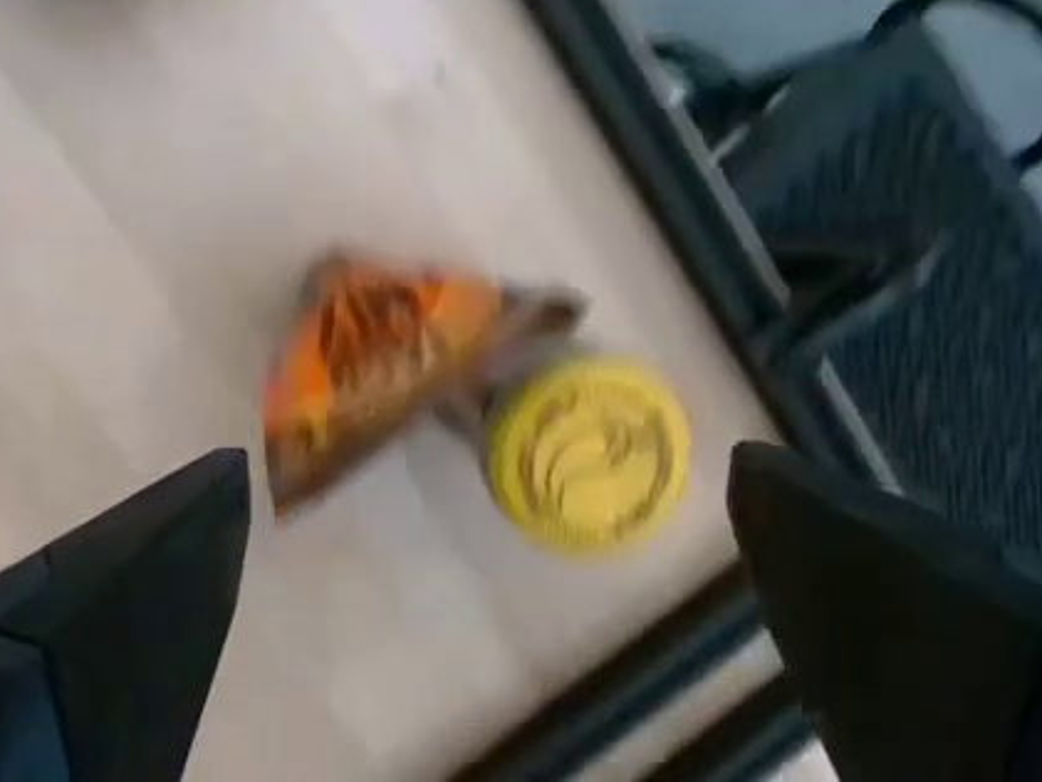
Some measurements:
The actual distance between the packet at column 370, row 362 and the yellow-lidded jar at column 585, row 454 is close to 2.3 in.
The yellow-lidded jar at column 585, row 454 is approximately 1.9 in in width.
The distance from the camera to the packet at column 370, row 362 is 8.2 in.
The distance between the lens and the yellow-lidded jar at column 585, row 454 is 7.4 in.
